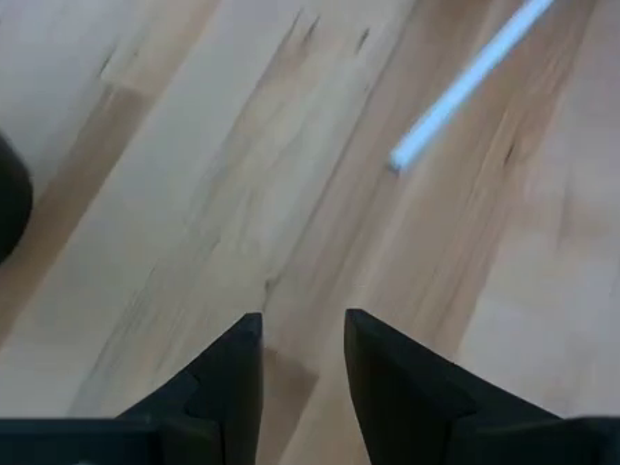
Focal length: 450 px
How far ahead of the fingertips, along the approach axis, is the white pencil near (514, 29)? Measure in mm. 141
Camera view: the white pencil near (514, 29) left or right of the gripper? right
